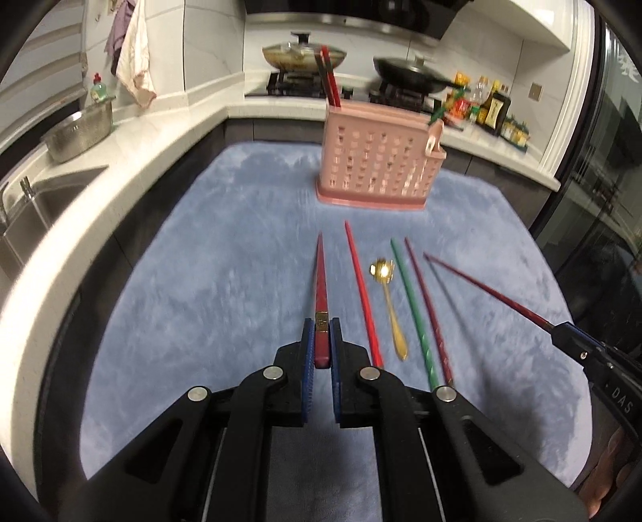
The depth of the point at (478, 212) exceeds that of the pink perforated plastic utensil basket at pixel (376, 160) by 10.2 cm.
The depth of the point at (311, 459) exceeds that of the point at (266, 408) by 9.1 cm.
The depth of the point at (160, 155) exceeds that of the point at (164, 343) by 14.1 cm.
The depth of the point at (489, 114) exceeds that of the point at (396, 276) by 49.5 cm.
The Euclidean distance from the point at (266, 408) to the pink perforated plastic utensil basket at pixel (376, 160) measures 32.4 cm.
